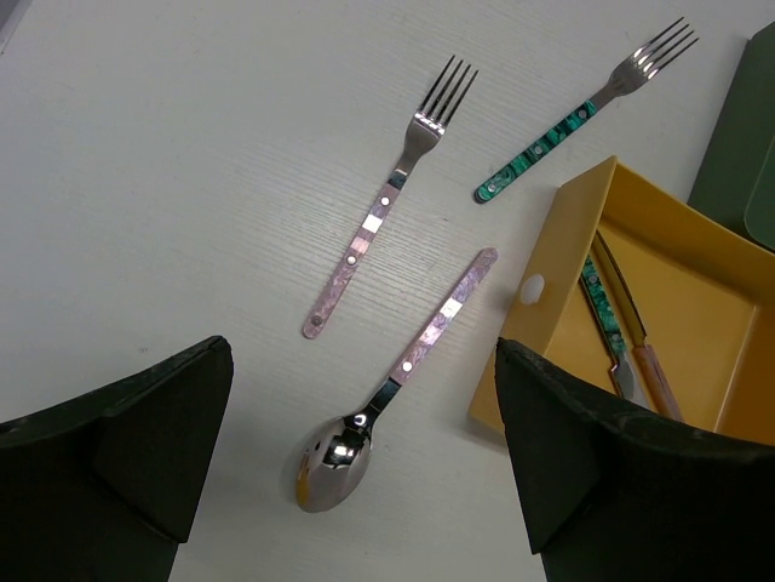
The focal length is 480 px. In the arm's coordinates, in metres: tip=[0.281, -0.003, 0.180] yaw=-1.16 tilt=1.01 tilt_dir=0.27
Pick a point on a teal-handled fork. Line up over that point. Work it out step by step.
Teal-handled fork: pixel (673, 41)
Spot straight below the gripper: (318, 347)
Error right in the picture: about 0.280 m
Error up in the picture: about 0.245 m
Picture right, in the arm's axes = (cos(yaw), sin(yaw)) = (cos(-1.16), sin(-1.16)) = (0.399, -0.917)
Picture up, in the arm's axes = (-sin(yaw), cos(yaw)) = (0.917, 0.399)
Move = error right * picture right + error up * picture up = 0.280 * (0.399, -0.917) + 0.245 * (0.917, 0.399) = (0.336, -0.159) m
Target = tip + move = (0.281, -0.003) + (0.336, -0.159) = (0.617, -0.162) m
Length of the move = sqrt(0.336^2 + (-0.159)^2) = 0.372 m
Already lined up (within 0.02 m)? 0.372 >= 0.02, so no
